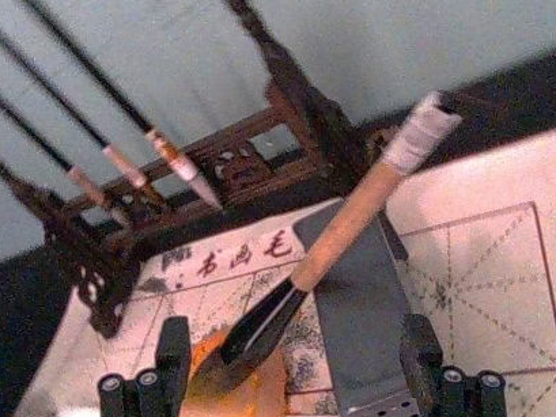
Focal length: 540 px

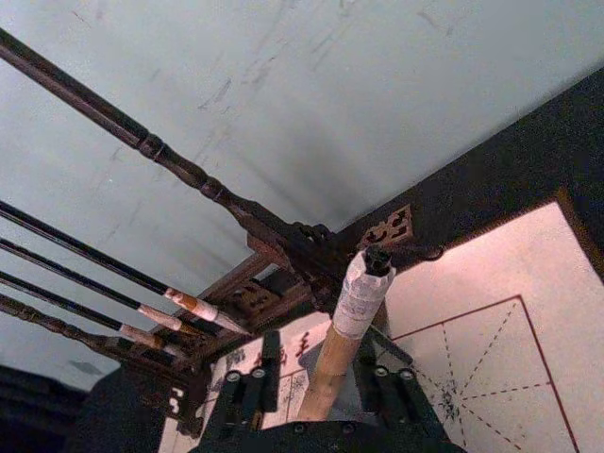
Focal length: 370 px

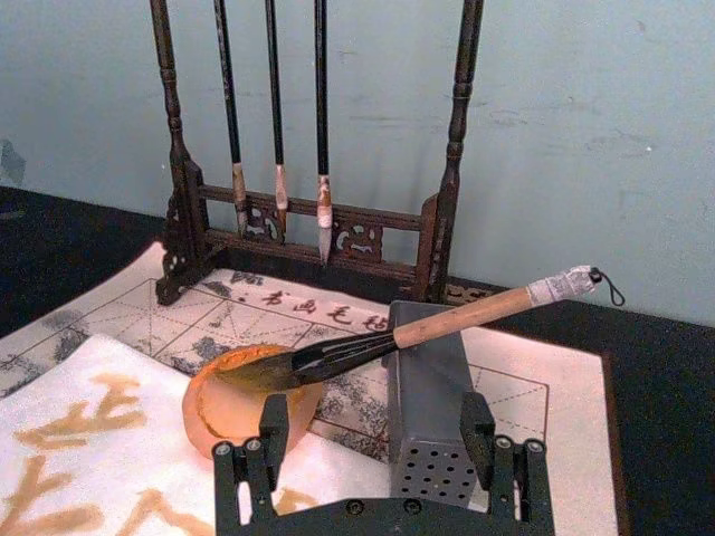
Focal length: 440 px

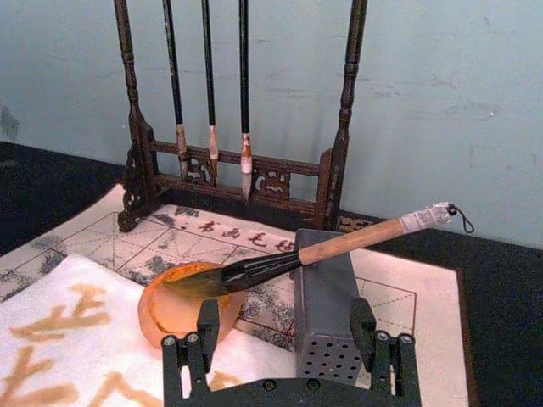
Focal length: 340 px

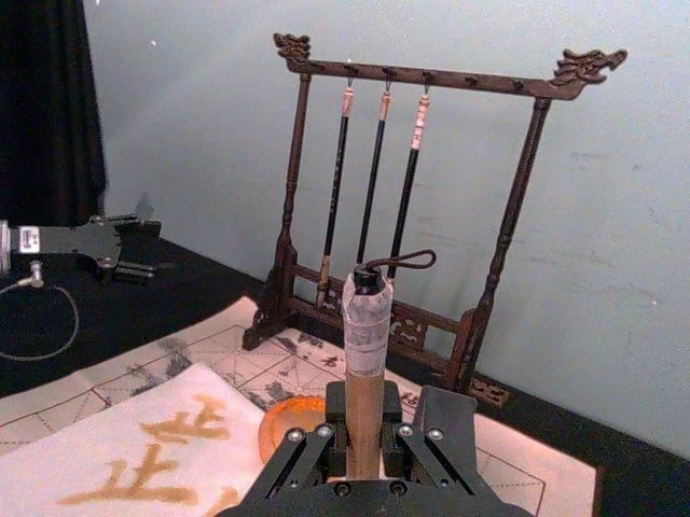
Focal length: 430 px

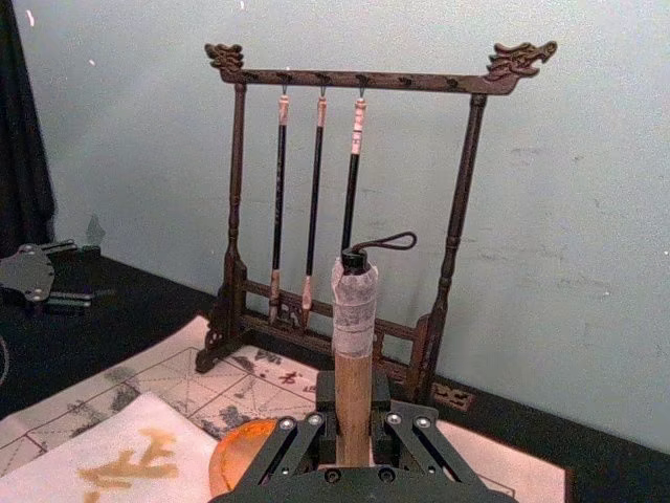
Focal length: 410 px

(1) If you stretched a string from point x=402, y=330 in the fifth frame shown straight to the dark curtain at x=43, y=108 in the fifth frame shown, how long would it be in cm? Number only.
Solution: 88.6
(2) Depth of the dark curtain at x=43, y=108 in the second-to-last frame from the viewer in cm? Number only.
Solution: 87.2
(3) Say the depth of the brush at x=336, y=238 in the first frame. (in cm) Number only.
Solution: 24.0
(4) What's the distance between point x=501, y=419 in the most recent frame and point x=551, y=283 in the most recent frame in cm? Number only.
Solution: 16.0
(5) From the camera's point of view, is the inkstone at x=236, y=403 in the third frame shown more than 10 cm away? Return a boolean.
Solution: true
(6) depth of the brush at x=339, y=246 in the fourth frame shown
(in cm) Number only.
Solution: 25.2
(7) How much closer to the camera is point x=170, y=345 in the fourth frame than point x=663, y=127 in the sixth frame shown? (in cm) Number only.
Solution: 23.2
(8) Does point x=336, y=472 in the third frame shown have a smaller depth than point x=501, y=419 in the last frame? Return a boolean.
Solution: true
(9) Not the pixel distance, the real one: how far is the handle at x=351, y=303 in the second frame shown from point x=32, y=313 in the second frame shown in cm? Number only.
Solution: 34.7
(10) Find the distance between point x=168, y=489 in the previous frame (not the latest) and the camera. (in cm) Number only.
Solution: 33.1
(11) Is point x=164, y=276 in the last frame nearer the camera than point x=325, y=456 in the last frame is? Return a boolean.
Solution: false
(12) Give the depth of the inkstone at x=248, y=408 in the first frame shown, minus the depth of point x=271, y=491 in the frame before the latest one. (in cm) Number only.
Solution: 19.3
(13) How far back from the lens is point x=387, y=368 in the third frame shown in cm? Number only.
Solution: 31.9
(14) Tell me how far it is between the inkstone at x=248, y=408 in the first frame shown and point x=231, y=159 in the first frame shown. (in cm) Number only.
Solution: 16.1
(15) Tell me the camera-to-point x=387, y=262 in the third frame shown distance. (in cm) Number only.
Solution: 38.3
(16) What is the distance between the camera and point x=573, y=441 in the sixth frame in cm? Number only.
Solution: 43.1
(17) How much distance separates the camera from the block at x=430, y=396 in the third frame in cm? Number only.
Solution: 23.9
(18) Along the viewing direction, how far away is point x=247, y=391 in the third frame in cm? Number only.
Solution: 30.7
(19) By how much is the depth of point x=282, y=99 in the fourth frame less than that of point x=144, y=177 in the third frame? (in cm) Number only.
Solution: 16.3
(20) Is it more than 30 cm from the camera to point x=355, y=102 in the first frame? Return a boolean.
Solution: true
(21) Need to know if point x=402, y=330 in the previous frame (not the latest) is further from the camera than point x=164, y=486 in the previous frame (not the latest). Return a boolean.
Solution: true
